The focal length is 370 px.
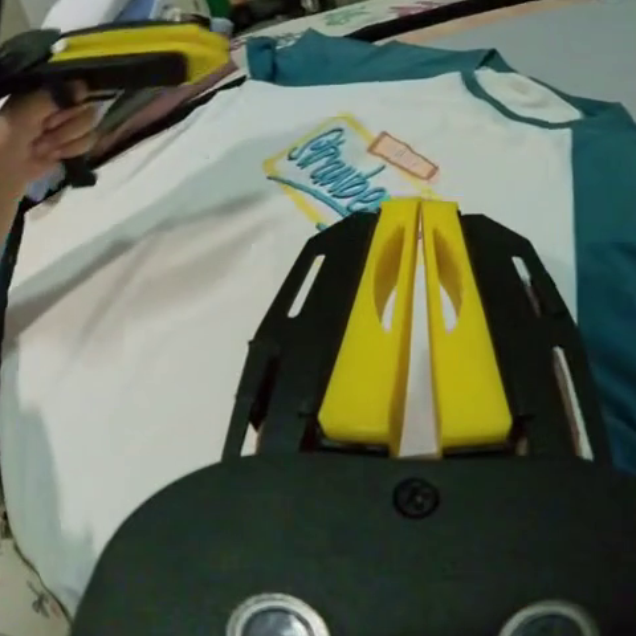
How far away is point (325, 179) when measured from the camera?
1.849 feet

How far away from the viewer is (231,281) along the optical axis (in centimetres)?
51.7

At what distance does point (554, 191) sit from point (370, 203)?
26.3 centimetres

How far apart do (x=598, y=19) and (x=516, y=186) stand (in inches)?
35.31

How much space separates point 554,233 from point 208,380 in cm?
45.8

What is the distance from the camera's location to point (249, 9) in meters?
3.38

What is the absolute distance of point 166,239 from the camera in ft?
1.97

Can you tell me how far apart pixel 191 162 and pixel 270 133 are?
0.17 meters

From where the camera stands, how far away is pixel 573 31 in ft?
2.08

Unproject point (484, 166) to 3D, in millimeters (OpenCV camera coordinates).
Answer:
(240, -218, 476)

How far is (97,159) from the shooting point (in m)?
0.90

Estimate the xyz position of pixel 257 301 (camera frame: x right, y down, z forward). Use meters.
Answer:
(-0.077, -0.019, 0.489)

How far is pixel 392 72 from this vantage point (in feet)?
2.28

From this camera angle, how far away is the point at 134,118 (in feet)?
3.08

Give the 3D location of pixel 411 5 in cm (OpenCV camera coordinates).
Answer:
(27.2, -108.1, 97.6)

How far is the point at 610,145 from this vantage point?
408mm

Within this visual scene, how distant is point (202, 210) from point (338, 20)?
103.5 cm

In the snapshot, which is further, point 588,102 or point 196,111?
point 196,111

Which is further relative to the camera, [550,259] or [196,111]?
[196,111]

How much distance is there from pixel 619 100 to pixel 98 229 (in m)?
1.06

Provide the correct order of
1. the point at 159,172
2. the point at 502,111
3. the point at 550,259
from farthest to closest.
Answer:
the point at 159,172
the point at 502,111
the point at 550,259

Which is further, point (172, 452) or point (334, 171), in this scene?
point (334, 171)

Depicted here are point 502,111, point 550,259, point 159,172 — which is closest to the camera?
point 550,259
